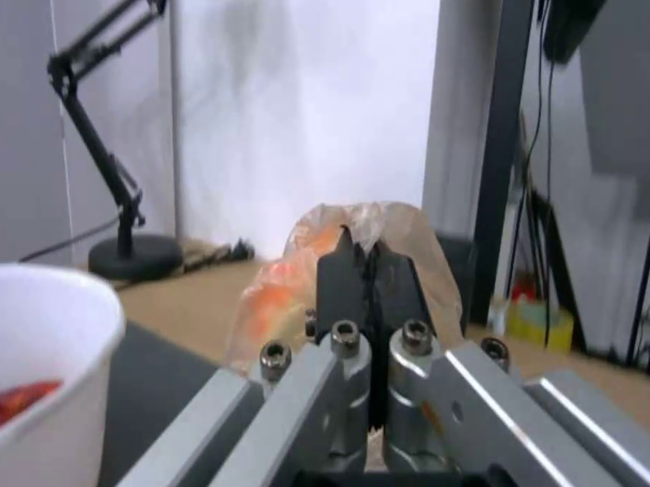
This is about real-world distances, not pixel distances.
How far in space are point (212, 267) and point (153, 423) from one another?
0.349m

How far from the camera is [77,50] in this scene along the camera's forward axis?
0.594 meters

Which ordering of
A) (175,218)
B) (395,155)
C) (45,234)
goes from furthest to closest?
(45,234) → (175,218) → (395,155)

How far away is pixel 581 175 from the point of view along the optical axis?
222.3cm

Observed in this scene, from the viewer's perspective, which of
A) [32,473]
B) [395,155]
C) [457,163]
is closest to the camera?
[32,473]

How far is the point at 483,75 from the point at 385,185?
350mm

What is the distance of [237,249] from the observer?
2.207 ft

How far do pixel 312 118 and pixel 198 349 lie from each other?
0.347 metres

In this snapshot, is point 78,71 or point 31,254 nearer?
point 78,71

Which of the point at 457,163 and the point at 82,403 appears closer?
the point at 82,403

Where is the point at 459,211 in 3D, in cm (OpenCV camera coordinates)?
(28.0, -5.0, 72.0)

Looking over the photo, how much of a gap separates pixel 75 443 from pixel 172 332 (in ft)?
0.843

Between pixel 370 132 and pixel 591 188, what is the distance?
7.674 feet

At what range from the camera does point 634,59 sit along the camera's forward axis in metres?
1.188

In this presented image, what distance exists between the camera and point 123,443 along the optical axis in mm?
281

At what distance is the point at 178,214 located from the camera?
80.1 cm

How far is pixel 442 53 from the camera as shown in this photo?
51.6cm

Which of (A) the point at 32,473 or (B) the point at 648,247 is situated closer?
(A) the point at 32,473

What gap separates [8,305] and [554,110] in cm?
270.9

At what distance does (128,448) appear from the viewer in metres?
0.277

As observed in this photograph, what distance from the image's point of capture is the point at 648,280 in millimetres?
2124

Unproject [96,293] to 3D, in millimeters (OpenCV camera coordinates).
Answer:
(-175, 29, 267)

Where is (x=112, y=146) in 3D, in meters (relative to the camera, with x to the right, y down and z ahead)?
(-0.516, -0.177, 0.845)
